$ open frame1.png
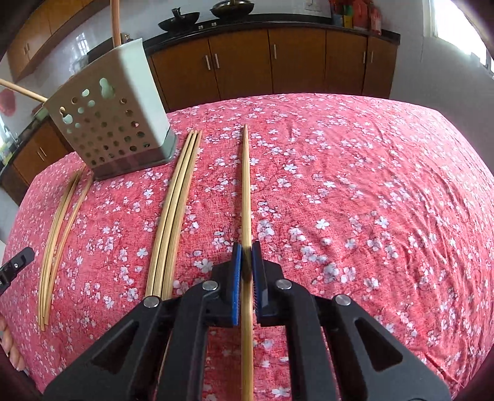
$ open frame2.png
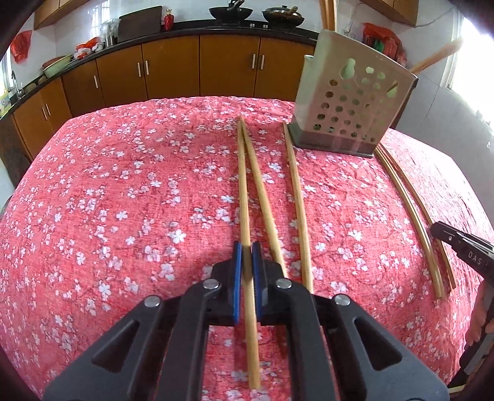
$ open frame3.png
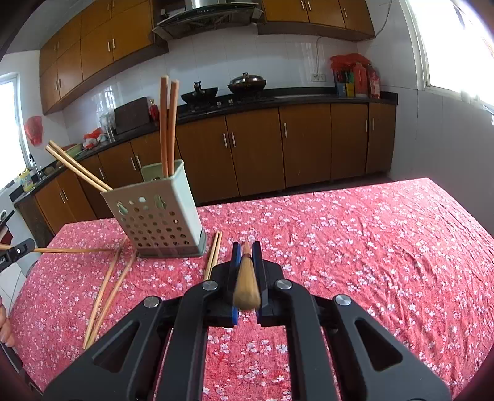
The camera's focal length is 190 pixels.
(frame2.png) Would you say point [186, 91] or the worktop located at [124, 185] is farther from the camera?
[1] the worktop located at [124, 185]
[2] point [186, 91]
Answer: [2]
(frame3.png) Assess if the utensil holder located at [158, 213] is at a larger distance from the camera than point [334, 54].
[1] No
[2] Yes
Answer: [1]
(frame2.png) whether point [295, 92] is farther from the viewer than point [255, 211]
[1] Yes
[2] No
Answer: [1]
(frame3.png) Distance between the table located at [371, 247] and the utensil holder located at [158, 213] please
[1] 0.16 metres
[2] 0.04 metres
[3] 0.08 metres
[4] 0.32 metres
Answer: [4]
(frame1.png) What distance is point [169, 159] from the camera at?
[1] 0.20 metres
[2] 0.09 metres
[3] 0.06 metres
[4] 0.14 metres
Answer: [1]
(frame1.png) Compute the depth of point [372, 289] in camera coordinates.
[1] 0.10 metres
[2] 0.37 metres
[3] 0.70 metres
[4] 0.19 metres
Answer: [1]
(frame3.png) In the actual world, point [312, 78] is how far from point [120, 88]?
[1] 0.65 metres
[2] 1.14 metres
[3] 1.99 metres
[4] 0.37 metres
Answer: [3]
